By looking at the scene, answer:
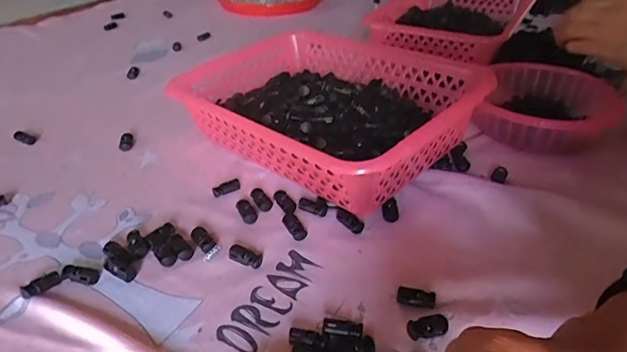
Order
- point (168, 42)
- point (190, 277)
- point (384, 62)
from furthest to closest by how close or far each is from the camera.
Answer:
point (168, 42)
point (384, 62)
point (190, 277)

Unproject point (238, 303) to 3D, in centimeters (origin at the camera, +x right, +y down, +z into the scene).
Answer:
(-5.6, 9.6, 36.2)

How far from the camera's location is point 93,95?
0.664 metres

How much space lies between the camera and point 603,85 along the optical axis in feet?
1.954

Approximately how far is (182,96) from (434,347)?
35.4 cm

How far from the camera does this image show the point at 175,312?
1.167 feet

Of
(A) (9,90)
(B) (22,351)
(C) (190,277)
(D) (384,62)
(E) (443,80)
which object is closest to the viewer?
(B) (22,351)

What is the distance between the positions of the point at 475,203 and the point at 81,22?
817mm

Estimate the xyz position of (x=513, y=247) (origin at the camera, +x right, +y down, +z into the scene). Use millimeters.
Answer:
(169, 61, 411)

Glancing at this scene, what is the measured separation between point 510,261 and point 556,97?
33.2cm

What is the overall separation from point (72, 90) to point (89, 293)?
0.411 meters

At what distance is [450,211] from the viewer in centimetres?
44.1

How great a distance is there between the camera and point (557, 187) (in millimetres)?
464

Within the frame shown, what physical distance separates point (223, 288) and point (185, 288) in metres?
0.029

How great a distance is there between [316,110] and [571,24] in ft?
1.054

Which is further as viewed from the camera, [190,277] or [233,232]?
[233,232]

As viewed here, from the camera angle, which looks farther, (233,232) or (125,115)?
(125,115)

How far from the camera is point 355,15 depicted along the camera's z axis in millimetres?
1051

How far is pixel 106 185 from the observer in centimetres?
48.9

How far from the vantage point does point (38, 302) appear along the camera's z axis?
14.09 inches

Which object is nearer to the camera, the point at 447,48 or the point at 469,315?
the point at 469,315

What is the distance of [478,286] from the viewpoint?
14.63 inches

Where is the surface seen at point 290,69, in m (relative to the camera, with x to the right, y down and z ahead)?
(-0.030, -0.138, 0.631)
